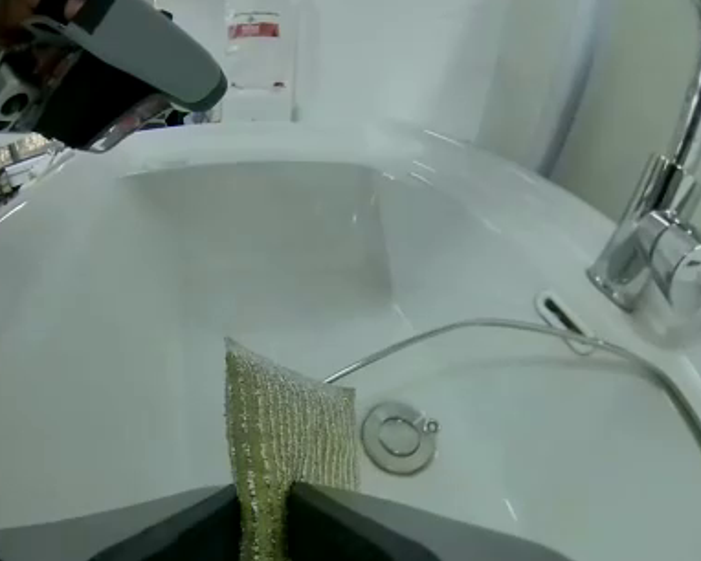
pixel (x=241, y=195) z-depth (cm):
32.0
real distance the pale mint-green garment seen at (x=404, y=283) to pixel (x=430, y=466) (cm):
no pale mint-green garment visible
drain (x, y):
(x=397, y=435)
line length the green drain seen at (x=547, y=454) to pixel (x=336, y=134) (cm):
not in view
